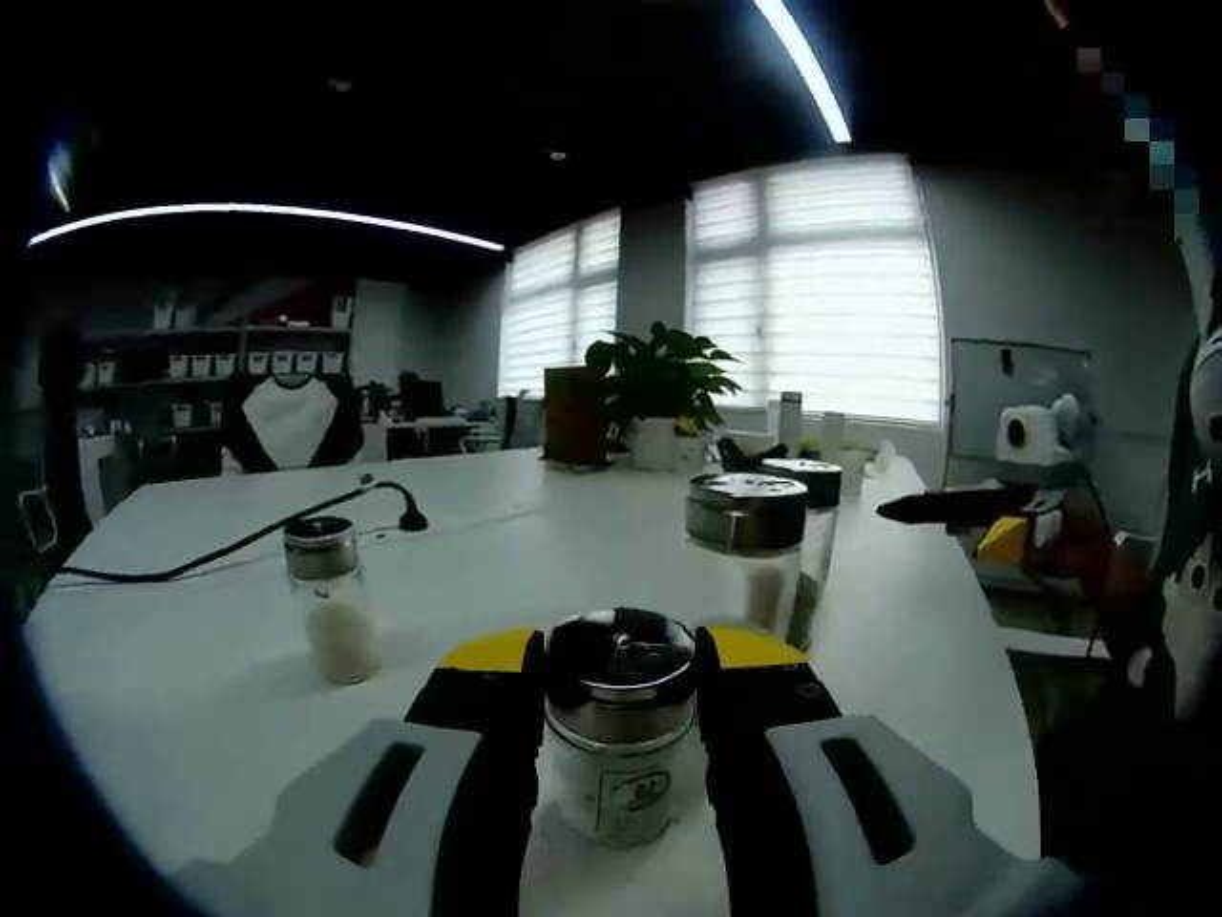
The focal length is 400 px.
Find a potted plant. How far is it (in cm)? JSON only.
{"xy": [663, 381], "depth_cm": 93.5}
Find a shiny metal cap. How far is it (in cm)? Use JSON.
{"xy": [739, 514], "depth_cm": 15.4}
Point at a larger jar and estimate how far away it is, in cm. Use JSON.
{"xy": [739, 572], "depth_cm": 15.4}
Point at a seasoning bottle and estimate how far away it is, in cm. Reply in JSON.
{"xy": [319, 545], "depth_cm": 15.5}
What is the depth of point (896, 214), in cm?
174.5
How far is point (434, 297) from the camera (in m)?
4.845
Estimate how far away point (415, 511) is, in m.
0.440
